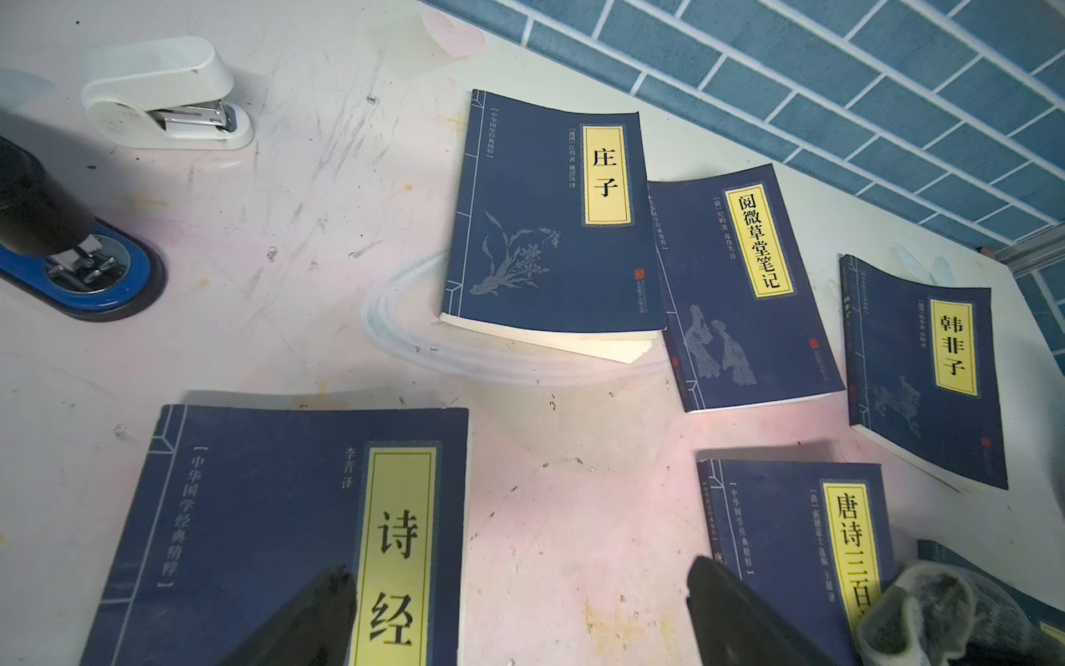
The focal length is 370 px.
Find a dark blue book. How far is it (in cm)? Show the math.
Pixel: (271, 495)
Edges: (122, 535), (464, 539)
Size in pixels = √((464 - 122)² + (539 - 535)²) = 342 px
True size ≈ 13.0 cm
Depth = focal length × true size / size in pixels = 370 × 13.0 / 342 = 14.1 cm
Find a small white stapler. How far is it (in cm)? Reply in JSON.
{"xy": [157, 86], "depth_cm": 17.6}
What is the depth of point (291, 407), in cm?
17.9
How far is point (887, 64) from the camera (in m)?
0.351
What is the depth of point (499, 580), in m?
0.182
